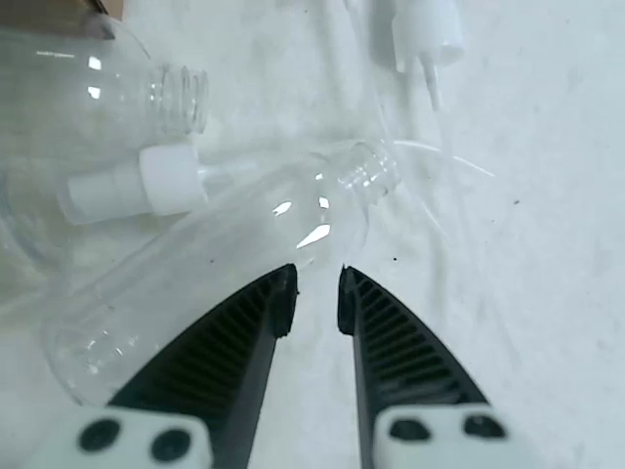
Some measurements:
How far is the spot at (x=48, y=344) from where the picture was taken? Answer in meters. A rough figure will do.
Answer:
Relative to the camera, the spot at (x=48, y=344) sits at a depth of 0.16 m.
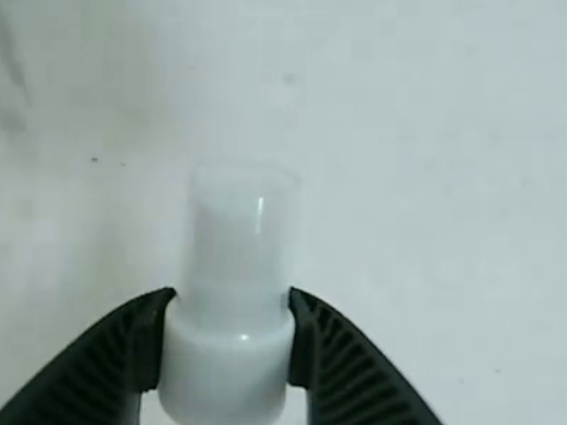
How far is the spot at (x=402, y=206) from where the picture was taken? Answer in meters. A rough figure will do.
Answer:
Relative to the camera, the spot at (x=402, y=206) sits at a depth of 0.19 m.
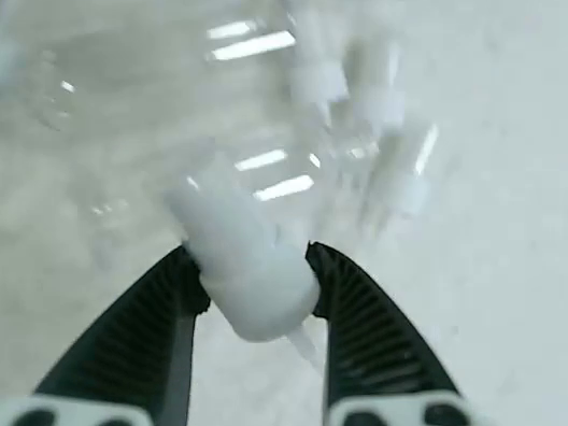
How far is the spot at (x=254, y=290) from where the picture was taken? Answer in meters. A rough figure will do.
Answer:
Relative to the camera, the spot at (x=254, y=290) sits at a depth of 0.12 m.
